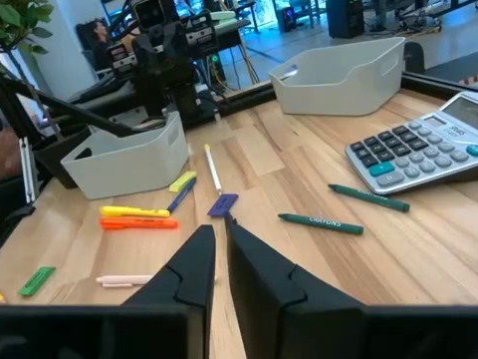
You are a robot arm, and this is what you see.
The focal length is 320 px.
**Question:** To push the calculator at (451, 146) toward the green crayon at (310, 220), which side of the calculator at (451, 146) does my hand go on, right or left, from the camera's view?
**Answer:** right

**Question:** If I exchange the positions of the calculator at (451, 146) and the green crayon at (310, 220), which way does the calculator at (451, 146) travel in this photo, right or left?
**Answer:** left

